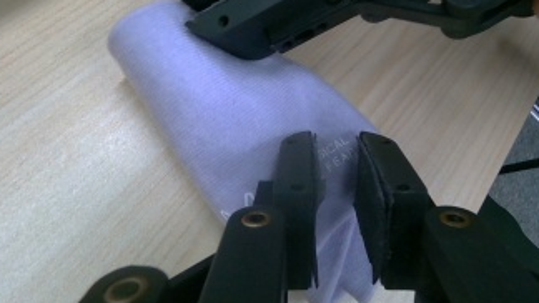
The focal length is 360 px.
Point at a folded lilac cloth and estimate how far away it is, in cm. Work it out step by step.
Location: (223, 119)
Edges: (208, 198), (321, 80)
Apparent size = √((321 − 208)² + (198 − 80)²) = 163 px
Real size ≈ 4.4 cm
Distance from the camera = focal length × real size ÷ apparent size = 360 × 4.4 ÷ 163 = 9.7 cm
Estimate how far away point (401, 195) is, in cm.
6.9
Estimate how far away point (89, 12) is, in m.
0.117
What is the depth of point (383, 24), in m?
0.159
